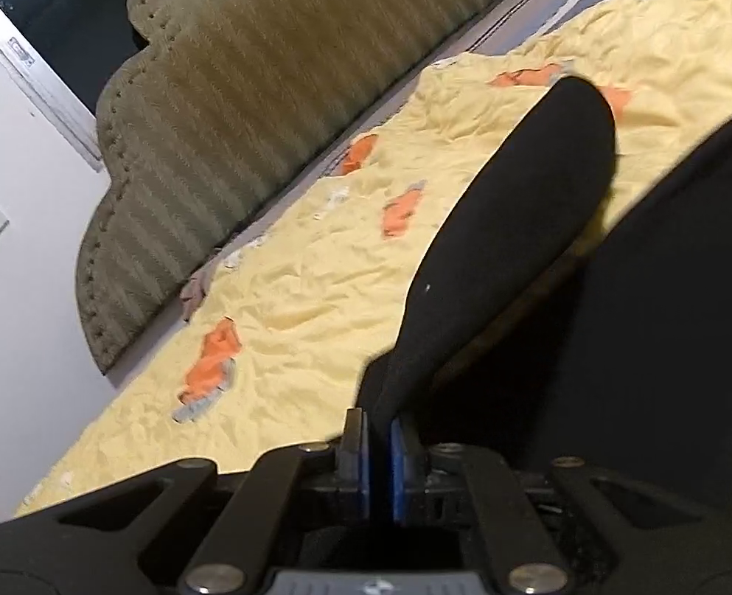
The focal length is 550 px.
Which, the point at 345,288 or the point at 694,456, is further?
the point at 345,288

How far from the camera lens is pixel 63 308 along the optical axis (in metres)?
1.358

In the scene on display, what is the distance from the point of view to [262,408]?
37.1 centimetres

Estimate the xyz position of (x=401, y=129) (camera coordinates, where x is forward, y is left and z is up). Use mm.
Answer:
(765, -50, 241)

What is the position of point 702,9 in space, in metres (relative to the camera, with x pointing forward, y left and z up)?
(0.356, -0.284, 0.246)

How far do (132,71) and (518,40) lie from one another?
976 millimetres

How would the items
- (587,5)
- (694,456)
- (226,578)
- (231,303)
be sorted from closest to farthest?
(226,578), (694,456), (231,303), (587,5)

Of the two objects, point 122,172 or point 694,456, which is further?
point 122,172

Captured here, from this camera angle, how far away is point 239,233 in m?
1.429

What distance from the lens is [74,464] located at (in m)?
0.680

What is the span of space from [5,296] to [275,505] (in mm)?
1583

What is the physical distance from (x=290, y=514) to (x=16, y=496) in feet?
5.810

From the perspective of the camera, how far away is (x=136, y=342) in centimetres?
139.1

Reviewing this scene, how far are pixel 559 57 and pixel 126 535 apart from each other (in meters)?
0.584

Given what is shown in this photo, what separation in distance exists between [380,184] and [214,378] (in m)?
0.265

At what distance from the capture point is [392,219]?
46.6cm

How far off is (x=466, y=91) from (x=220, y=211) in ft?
2.977

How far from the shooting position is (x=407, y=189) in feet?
1.645

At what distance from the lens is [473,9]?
5.070ft

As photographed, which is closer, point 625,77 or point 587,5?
point 625,77

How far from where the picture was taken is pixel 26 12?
1.231m

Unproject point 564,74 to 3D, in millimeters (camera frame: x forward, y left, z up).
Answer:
(465, -186, 211)

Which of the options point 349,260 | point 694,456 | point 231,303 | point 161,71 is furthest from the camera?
point 161,71
